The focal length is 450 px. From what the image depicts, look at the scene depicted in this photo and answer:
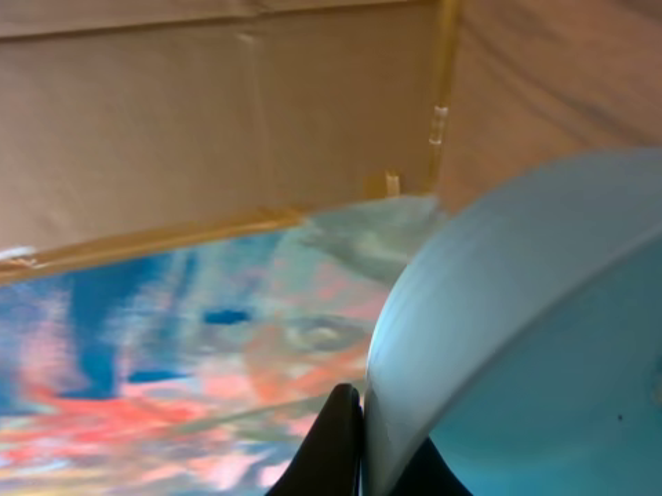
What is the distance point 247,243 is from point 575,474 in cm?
43.9

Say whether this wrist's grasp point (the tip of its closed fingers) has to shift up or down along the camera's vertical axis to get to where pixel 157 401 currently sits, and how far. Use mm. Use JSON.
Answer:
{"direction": "down", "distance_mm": 204}

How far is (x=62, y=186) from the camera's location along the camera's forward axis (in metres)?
0.410

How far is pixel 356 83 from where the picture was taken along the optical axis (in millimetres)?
406

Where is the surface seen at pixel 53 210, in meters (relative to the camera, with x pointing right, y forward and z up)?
(-0.251, 0.425, 0.034)

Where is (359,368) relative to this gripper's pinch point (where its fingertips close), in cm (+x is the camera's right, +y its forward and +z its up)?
(4.5, 70.6, -18.2)

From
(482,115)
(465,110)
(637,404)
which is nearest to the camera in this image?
(637,404)

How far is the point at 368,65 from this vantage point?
0.397 meters

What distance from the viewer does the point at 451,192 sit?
0.464 metres

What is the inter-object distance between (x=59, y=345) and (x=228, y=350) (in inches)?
8.11

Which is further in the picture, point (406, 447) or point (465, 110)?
point (465, 110)

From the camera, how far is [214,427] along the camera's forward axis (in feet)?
2.686

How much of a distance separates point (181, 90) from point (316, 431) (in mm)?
363

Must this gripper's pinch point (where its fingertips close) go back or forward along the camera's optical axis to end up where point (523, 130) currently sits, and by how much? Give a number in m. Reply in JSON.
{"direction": "forward", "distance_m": 0.223}

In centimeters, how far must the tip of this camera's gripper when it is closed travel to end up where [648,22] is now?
23.2

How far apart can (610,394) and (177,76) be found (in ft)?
1.197

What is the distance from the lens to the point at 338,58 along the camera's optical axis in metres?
0.386

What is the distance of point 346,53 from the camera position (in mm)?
384

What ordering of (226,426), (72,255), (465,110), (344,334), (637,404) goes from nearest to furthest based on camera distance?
1. (637,404)
2. (465,110)
3. (72,255)
4. (344,334)
5. (226,426)

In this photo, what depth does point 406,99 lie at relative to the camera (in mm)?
428

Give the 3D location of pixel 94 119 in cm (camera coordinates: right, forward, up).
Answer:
(-19.0, 37.6, 10.4)

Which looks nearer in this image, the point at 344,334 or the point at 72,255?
the point at 72,255

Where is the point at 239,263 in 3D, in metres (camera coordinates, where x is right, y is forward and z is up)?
(-0.107, 0.544, -0.019)

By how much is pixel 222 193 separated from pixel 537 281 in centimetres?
42.4

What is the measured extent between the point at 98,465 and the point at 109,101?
2.280ft

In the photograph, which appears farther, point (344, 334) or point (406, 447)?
point (344, 334)

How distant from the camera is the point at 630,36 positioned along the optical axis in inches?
8.46
